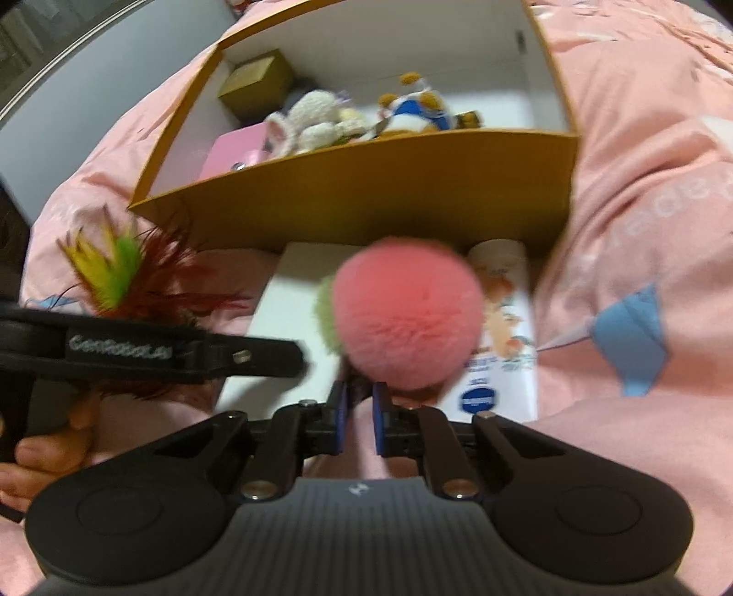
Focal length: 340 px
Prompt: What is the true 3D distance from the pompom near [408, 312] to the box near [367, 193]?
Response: Just about 67mm.

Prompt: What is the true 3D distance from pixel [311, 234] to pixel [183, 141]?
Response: Just about 166mm.

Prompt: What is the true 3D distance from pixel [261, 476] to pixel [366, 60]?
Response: Just about 362mm.

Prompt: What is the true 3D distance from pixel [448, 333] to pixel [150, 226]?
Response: Just about 280mm.

